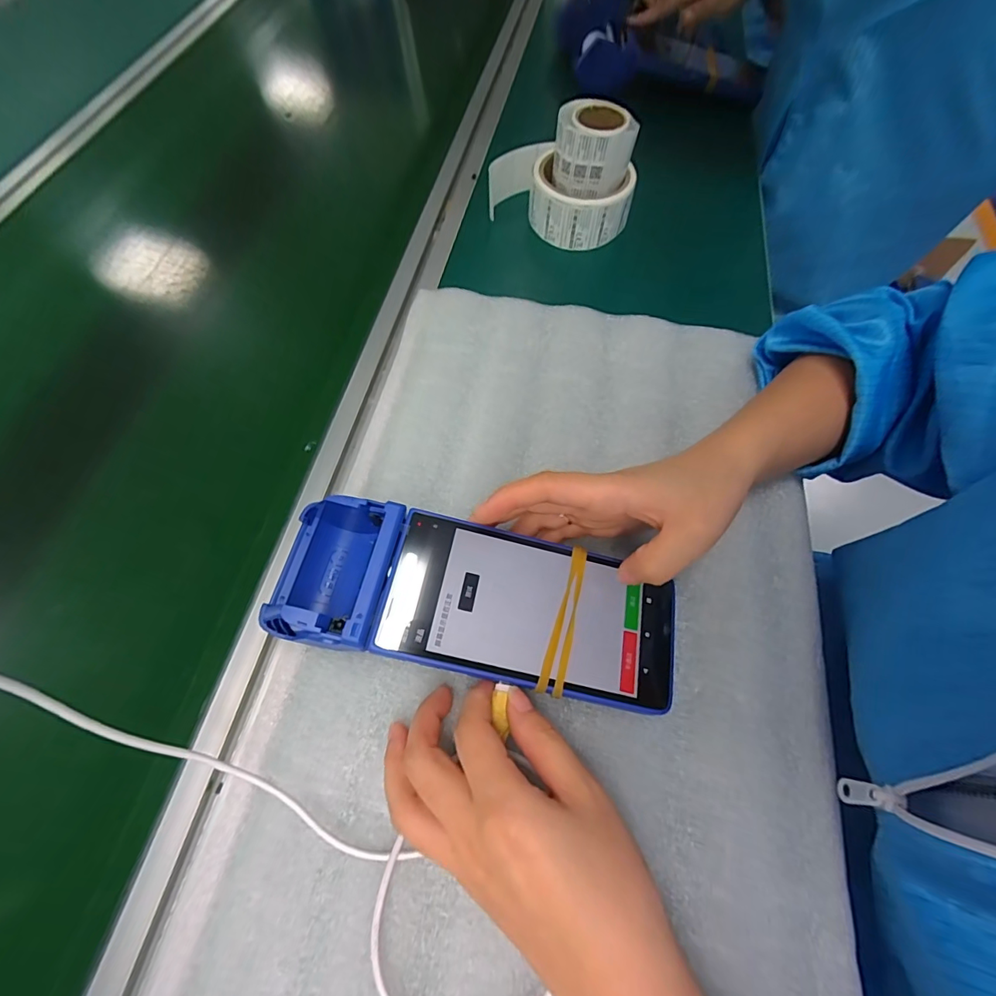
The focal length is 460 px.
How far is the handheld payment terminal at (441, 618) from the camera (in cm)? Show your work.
Edge pixels: (285, 561), (673, 639)
Physical span ~ 22.3 cm
Span in pixels = sqrt((673 - 285)**2 + (639 - 561)**2) = 396 px
Depth = focal length * physical span / span in pixels = 460 * 22.3 / 396 = 25.9 cm
